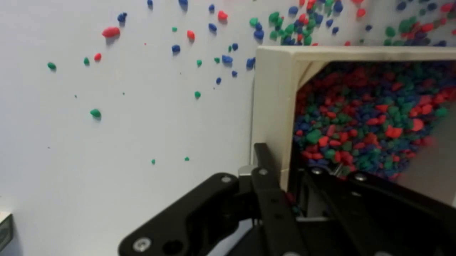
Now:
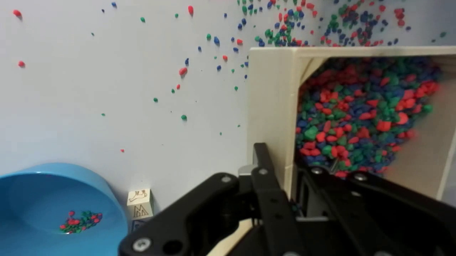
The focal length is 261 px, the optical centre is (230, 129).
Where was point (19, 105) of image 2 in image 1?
out of view
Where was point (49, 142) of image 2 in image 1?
out of view
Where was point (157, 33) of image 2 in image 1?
out of view
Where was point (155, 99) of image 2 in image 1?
[48, 59]
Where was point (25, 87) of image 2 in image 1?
out of view
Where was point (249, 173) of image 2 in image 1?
on the gripper
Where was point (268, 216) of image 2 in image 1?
on the gripper
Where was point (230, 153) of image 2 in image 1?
[158, 193]
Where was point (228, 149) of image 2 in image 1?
[155, 186]
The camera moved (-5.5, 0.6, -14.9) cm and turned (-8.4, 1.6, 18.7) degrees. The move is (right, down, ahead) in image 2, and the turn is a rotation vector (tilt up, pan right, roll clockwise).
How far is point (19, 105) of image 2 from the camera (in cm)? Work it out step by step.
In image 1: out of view, so can't triangulate
Depth by eye: about 29.4 cm
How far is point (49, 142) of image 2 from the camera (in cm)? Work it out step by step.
In image 1: out of view, so can't triangulate
Depth by eye: about 32.0 cm
